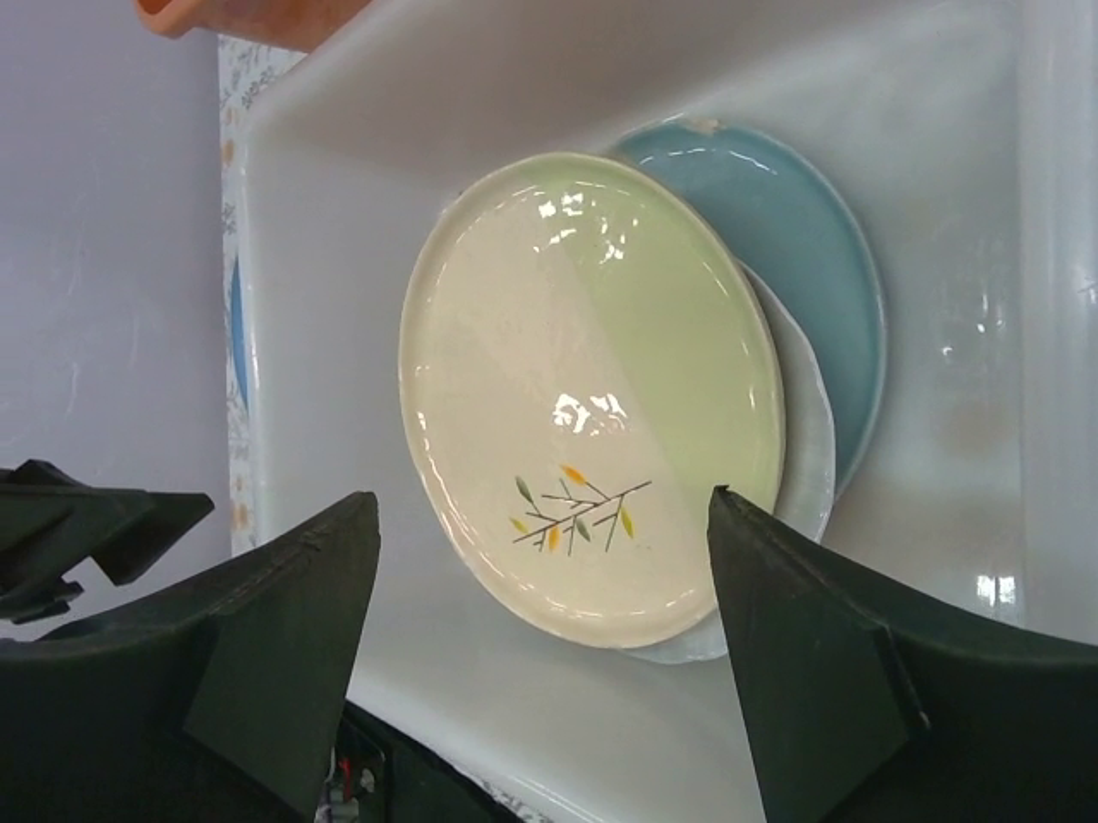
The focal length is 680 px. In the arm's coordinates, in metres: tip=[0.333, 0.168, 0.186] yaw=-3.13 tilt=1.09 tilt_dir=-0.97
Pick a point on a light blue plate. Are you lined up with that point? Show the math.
Light blue plate: at (772, 206)
Going straight down, the gripper lands at: (803, 464)
Offset right in the image ≈ -0.032 m
Offset up in the image ≈ 0.100 m
Image right, in the arm's axes = (cos(yaw), sin(yaw)) = (cos(-3.13), sin(-3.13)) = (-1.000, -0.012)
Image up, in the arm's axes = (-sin(yaw), cos(yaw)) = (0.012, -1.000)
Move = offset right × image right + offset up × image up = -0.032 × (-1.000, -0.012) + 0.100 × (0.012, -1.000) = (0.033, -0.100) m
Goal = tip + move = (0.333, 0.168) + (0.033, -0.100) = (0.366, 0.068) m
Distance to move = √(0.033² + (-0.100)²) = 0.105 m
Lined up (within 0.02 m)? 0.105 ≥ 0.02, so no
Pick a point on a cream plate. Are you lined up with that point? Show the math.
Cream plate: at (592, 381)
Going straight down, the gripper lands at: (803, 464)
Offset right in the image ≈ -0.084 m
Offset up in the image ≈ 0.029 m
Image right, in the arm's axes = (cos(yaw), sin(yaw)) = (cos(-3.13), sin(-3.13)) = (-1.000, -0.012)
Image up, in the arm's axes = (-sin(yaw), cos(yaw)) = (0.012, -1.000)
Move = offset right × image right + offset up × image up = -0.084 × (-1.000, -0.012) + 0.029 × (0.012, -1.000) = (0.084, -0.028) m
Goal = tip + move = (0.333, 0.168) + (0.084, -0.028) = (0.417, 0.140) m
Distance to move = √(0.084² + (-0.028)²) = 0.089 m
Lined up (within 0.02 m)? 0.089 ≥ 0.02, so no
